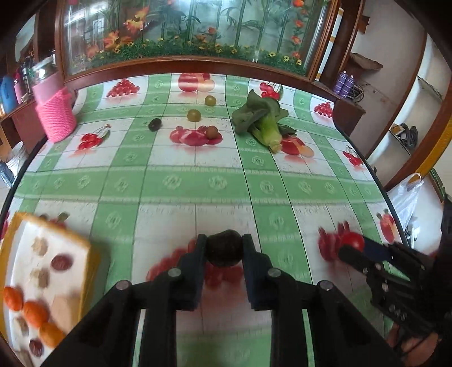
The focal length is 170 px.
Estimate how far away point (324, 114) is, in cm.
42.7
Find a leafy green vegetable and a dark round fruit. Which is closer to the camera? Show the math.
Leafy green vegetable: pixel (263, 120), depth ≈ 26.7 cm
Dark round fruit: pixel (225, 252), depth ≈ 10.7 cm
Compare the depths: 10.7 < 26.7
Closer to the camera: dark round fruit
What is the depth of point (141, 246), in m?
0.159
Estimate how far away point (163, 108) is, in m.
0.322
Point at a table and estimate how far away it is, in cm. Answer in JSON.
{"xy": [215, 183], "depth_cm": 22.2}
